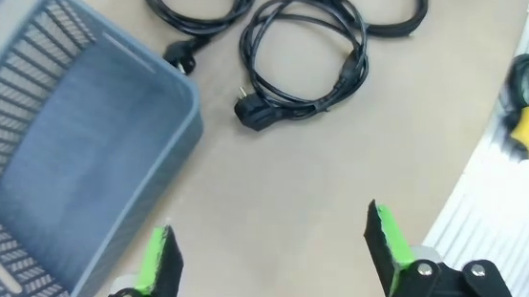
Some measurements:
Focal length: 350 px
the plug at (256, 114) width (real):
46 mm
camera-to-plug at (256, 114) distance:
380 mm
